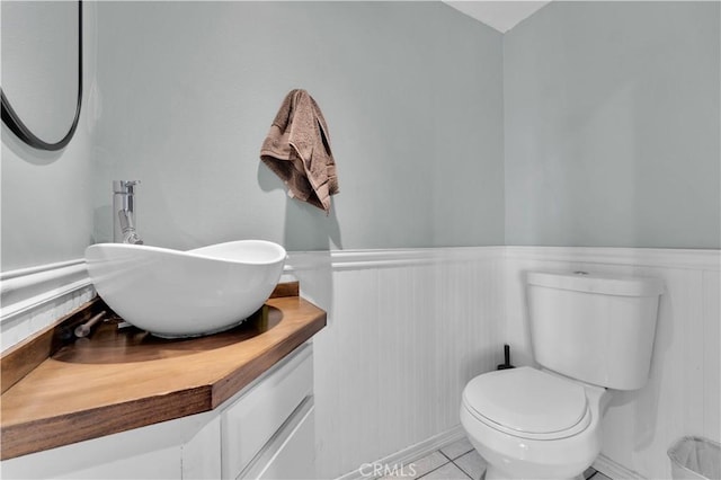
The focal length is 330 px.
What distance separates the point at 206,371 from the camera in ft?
1.50

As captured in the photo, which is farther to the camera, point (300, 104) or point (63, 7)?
point (300, 104)

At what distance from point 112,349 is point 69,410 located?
0.28 metres

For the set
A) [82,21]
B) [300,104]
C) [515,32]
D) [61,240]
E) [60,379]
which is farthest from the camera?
[515,32]

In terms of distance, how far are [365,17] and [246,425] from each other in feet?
5.07

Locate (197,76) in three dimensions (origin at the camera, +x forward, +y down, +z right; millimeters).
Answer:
(1106, -552, -548)

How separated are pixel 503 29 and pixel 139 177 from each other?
1940 millimetres

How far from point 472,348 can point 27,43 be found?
71.3 inches

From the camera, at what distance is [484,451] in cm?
106

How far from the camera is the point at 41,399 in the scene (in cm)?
38

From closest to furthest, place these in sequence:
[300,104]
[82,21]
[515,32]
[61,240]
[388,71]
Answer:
1. [61,240]
2. [82,21]
3. [300,104]
4. [388,71]
5. [515,32]

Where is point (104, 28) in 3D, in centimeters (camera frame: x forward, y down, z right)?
(99, -64, -77)

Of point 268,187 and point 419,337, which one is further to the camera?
point 419,337

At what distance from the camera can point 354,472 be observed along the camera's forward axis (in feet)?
4.37

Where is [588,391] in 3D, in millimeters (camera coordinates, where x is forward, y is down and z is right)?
(1227, 565, 851)

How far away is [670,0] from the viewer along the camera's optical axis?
48.4 inches

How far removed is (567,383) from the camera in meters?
1.23

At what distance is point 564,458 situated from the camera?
3.11ft

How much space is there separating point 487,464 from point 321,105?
1.66 m

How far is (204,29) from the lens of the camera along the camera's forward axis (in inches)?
44.0

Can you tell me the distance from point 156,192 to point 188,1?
25.6 inches

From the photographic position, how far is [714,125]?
3.74ft

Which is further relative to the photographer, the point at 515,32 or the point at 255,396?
the point at 515,32
